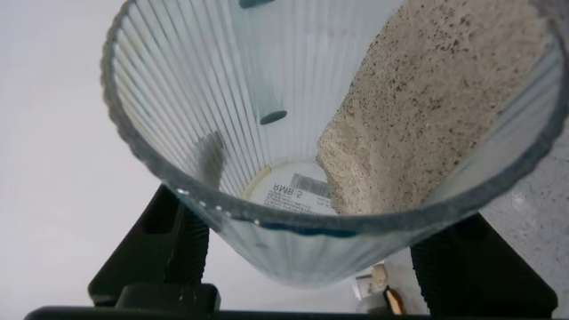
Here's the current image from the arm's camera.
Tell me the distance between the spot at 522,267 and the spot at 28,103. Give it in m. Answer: 0.647 m.
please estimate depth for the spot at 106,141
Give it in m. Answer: 0.523 m.
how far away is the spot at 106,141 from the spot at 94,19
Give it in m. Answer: 0.206 m.
